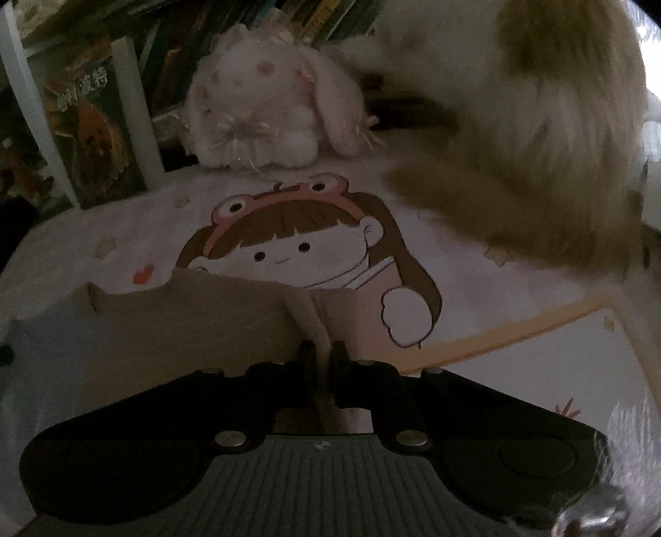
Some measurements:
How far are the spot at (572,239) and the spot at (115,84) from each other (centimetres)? Roughly 51.2 centimetres.
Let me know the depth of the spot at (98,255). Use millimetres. The spot at (98,255) sits about 296 millimetres away.
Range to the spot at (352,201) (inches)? Around 11.0 inches.
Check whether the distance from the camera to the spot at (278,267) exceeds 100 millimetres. yep
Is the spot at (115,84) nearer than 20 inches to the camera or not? yep
